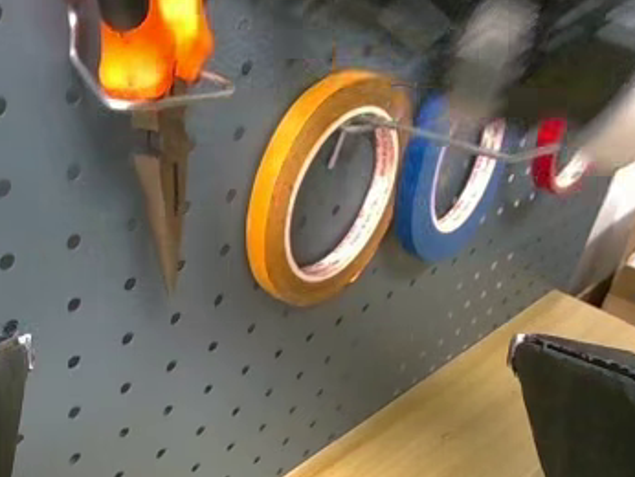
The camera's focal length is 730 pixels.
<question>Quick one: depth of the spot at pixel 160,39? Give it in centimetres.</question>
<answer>The depth is 17.9 cm.</answer>
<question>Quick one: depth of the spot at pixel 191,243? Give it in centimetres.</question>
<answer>Close to 27.0 cm.</answer>
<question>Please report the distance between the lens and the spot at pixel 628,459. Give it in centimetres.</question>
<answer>The depth is 8.4 cm.</answer>
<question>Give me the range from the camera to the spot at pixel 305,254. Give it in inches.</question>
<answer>13.0 in or so.</answer>
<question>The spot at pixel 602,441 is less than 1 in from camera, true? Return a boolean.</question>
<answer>False</answer>
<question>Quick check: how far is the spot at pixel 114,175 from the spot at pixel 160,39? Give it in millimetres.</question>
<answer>About 64 mm, straight-line.</answer>
